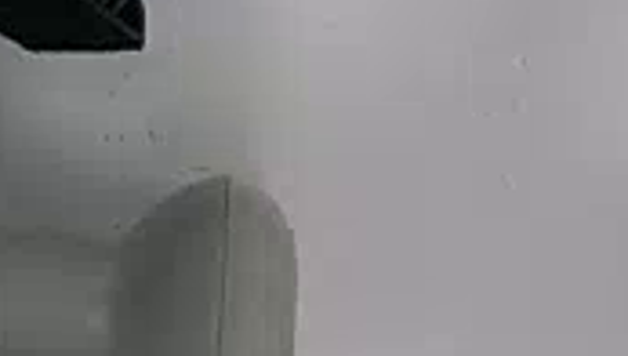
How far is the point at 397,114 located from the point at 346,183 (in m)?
0.038

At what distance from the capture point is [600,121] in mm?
387

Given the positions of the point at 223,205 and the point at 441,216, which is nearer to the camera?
the point at 223,205

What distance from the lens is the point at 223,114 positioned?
0.255 metres

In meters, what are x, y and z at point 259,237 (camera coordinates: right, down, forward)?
(-0.011, 0.013, 0.174)

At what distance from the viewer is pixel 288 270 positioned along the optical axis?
7.10 inches

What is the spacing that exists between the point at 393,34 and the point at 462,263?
0.093m

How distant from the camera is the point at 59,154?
22.3 cm

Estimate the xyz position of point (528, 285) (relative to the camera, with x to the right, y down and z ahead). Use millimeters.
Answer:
(94, 47, 334)

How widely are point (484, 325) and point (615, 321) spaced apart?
0.100m

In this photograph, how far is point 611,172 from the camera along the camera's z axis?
1.272 ft

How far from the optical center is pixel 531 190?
34.5 centimetres

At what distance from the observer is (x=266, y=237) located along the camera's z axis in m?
0.177

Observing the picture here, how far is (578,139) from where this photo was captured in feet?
1.223

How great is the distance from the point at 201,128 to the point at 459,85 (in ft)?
0.400

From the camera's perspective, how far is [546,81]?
36.2cm

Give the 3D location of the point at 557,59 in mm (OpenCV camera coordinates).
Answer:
(117, -57, 370)

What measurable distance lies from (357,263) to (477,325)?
0.067 m

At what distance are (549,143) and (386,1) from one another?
0.109 m
